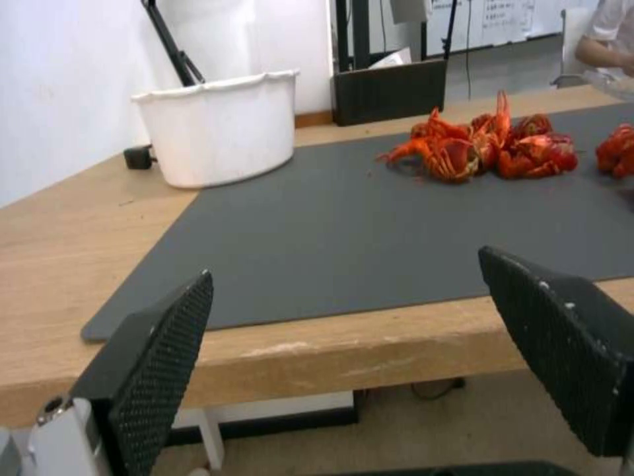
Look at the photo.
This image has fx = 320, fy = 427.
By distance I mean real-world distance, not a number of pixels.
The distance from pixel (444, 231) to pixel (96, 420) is 23cm.
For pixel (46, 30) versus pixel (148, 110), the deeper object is pixel (46, 30).
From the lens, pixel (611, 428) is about 7cm away.
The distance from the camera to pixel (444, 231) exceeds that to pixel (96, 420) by 17cm.
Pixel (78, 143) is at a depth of 73cm.
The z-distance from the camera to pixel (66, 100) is 70cm.
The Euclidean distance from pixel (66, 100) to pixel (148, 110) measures 51cm.
